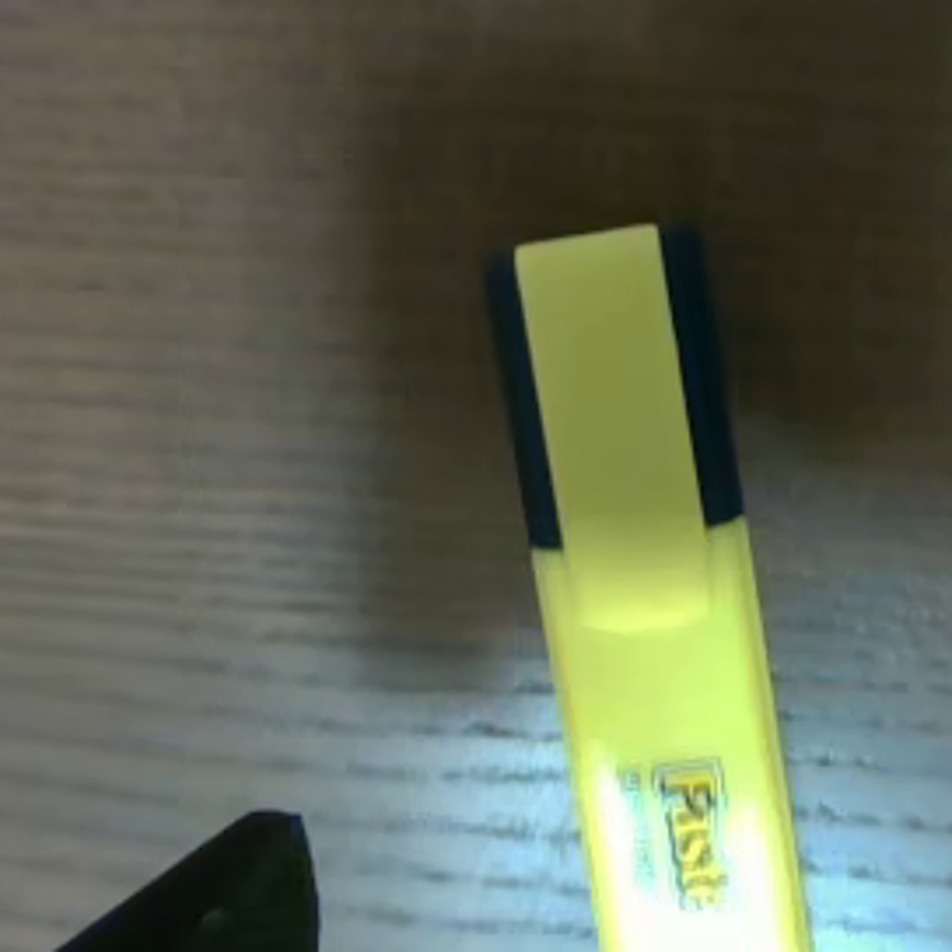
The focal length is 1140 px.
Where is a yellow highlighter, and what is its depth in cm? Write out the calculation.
Position in the image: (607, 337)
Edges: (557, 691), (765, 657)
Span in pixels = sqrt((765 - 557)^2 + (691 - 657)^2) = 211 px
True span: about 2.3 cm
Distance from the camera = focal length * true span / span in pixels = 1140 * 2.3 / 211 = 12.4 cm
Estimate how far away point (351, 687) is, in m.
0.14
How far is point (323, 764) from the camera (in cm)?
14.3
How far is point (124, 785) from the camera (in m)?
0.14
